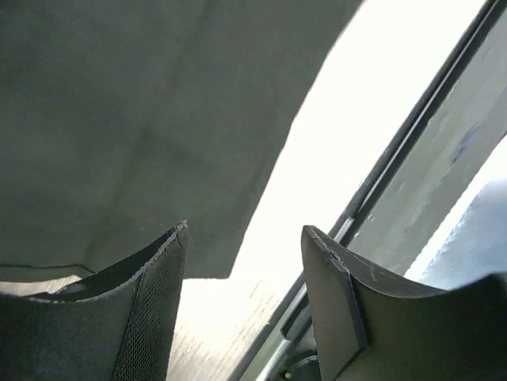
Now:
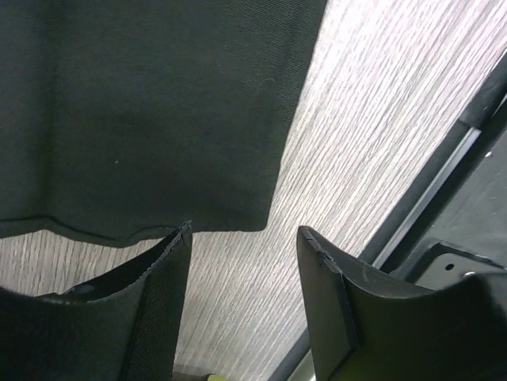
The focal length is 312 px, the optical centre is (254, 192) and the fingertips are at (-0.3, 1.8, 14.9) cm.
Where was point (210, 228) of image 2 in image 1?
[195, 275]
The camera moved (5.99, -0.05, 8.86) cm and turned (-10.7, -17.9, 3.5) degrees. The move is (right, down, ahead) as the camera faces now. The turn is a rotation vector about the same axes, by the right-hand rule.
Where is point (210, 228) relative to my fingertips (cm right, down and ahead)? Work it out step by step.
In image 1: (195, 275)
Lens distortion: small
Without the rotation = (195, 275) rotated by (10.7, 17.9, -3.5) degrees = (297, 214)
Disparity in x = 297 − 210 = 87 px
Pixels from centre = 297 − 254 = 43 px
Depth = (focal length × move right − pixels from centre × move ahead) ÷ disparity = (312 × 5.99 − 43 × 8.86) ÷ 87 = (1868.88 − 380.98) ÷ 87 = 1487.9 ÷ 87 = 17.1 cm
Right of the camera = (x − centre x) × depth ÷ focal length = (210 − 254) × 17.1 ÷ 312 = -2.4 cm
Down from the camera = (y − centre y) × depth ÷ focal length = (228 − 192) × 17.1 ÷ 312 = 2.0 cm
Offset = (right, down, depth) − fingertips = (-2.4, 2.0, 17.1) − (-0.3, 1.8, 14.9) = (-2.1, 0.2, 2.2) cm
Between the fingers? maybe
